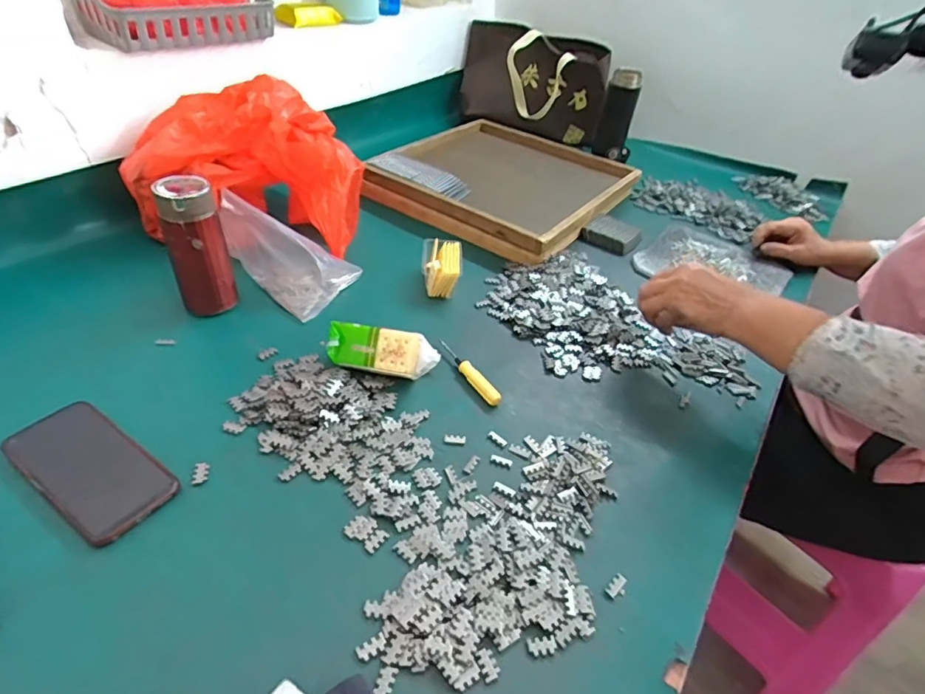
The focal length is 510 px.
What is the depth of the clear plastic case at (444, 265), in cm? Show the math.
Edges: (443, 240), (439, 299)
Real size across the view ~ 8.7 cm
Size in the image = sqrt((443 - 439)**2 + (299 - 240)**2) = 59 px
Depth = focal length * real size / size in the image = 510 * 8.7 / 59 = 75.2 cm
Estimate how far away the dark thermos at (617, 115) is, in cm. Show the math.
Edges: (626, 68), (608, 158)
Real size across the view ~ 19.0 cm
Size in the image = sqrt((626 - 608)**2 + (158 - 68)**2) = 92 px
Depth = focal length * real size / size in the image = 510 * 19.0 / 92 = 105.3 cm
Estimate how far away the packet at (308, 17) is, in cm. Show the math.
Edges: (274, 16), (340, 14)
Real size across the view ~ 12.3 cm
Size in the image = sqrt((340 - 274)**2 + (16 - 14)**2) = 66 px
Depth = focal length * real size / size in the image = 510 * 12.3 / 66 = 95.0 cm
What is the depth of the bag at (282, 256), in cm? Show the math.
Edges: (220, 194), (360, 276)
Real size across the view ~ 22.5 cm
Size in the image = sqrt((360 - 220)**2 + (276 - 194)**2) = 162 px
Depth = focal length * real size / size in the image = 510 * 22.5 / 162 = 70.8 cm
